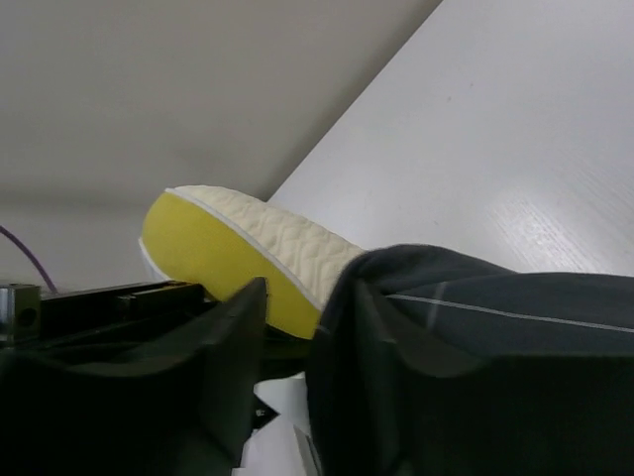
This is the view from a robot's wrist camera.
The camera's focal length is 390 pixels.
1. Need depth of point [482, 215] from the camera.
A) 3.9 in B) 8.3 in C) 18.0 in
C
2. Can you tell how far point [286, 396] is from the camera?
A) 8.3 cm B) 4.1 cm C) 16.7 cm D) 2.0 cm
C
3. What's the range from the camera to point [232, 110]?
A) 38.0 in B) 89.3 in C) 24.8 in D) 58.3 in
C
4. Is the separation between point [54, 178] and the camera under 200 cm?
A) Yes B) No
A
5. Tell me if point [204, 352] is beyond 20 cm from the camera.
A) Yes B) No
B
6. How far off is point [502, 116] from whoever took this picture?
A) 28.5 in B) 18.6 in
B
